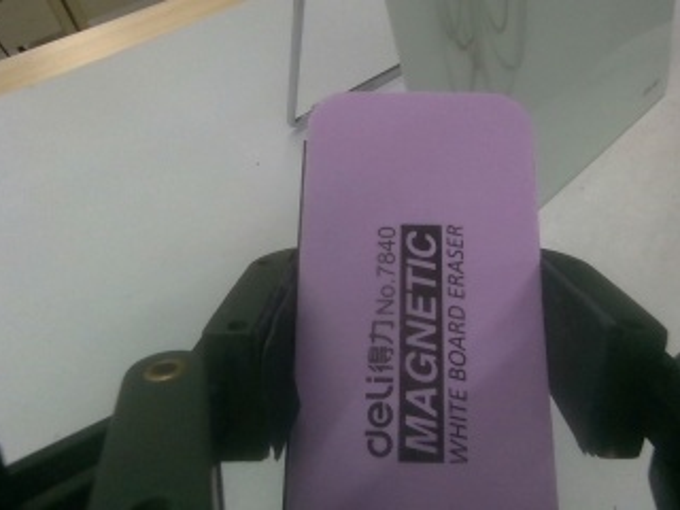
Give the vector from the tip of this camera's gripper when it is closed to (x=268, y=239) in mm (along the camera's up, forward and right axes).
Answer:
(16, 123, -52)

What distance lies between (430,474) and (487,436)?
0.037 ft

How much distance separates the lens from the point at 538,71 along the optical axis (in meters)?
0.198

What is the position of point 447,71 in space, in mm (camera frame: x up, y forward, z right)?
(67, 165, 39)

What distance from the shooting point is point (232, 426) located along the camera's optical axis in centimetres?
6.9

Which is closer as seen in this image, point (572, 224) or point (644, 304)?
point (644, 304)

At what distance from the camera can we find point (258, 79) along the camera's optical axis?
322 mm

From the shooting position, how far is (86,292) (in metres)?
0.223

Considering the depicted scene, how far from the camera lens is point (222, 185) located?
0.261m

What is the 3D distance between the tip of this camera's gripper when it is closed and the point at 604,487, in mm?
115

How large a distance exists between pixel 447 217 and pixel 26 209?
0.257 meters

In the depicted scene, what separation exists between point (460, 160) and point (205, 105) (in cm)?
26.0

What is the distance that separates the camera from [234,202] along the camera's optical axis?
0.826 ft

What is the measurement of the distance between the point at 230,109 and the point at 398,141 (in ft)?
0.793

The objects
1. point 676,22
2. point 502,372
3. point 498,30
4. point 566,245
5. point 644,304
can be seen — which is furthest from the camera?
point 676,22

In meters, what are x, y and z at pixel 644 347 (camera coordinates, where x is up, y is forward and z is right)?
(-0.013, 0.063, 0.044)

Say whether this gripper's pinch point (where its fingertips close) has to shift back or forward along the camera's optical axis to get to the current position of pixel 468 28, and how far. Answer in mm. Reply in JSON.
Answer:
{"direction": "forward", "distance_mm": 53}

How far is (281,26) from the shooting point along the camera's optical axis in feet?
1.200

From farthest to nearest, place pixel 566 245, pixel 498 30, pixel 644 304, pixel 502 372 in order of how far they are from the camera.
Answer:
1. pixel 566 245
2. pixel 644 304
3. pixel 498 30
4. pixel 502 372

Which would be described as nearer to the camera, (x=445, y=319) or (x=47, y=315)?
(x=445, y=319)

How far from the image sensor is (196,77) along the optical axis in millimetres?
326

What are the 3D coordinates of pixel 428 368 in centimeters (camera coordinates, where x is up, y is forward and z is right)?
(-1.9, 7.7, 1.5)

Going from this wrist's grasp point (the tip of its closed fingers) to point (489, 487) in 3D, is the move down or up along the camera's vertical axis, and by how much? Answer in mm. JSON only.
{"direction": "down", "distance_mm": 30}

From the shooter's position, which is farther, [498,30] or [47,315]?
[47,315]

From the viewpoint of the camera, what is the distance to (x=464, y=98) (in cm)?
8.8

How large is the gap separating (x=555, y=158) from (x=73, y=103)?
0.992 ft
